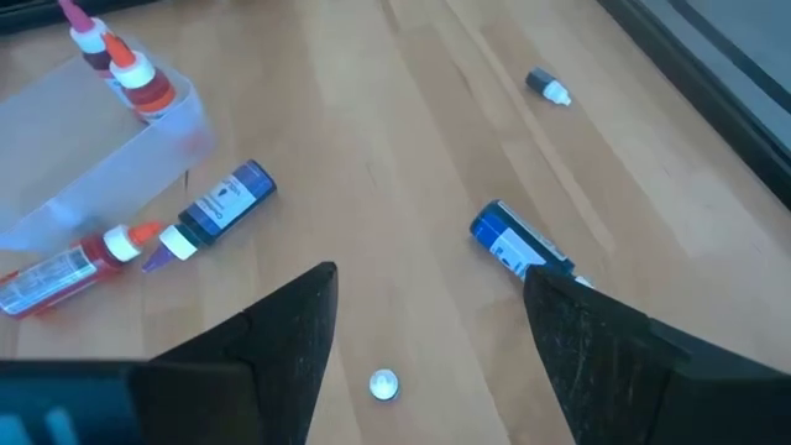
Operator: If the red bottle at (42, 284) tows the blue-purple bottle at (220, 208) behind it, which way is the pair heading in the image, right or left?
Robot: Left.
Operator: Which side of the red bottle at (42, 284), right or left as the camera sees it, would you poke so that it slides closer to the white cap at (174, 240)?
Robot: Left.
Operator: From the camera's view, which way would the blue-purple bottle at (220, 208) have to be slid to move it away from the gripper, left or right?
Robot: Left.
